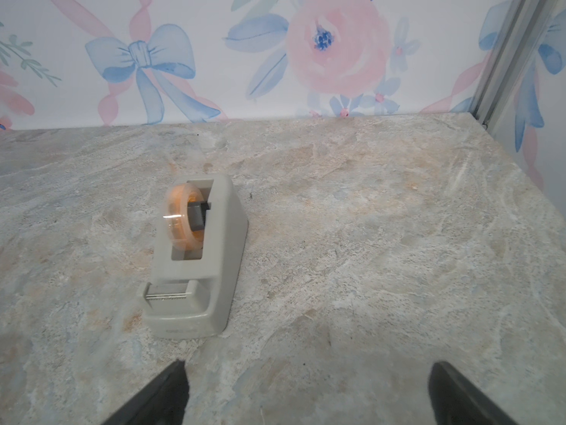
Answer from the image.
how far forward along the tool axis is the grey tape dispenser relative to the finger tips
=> 9.5 centimeters
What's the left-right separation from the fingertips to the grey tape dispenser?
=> 8.7 centimeters to the left
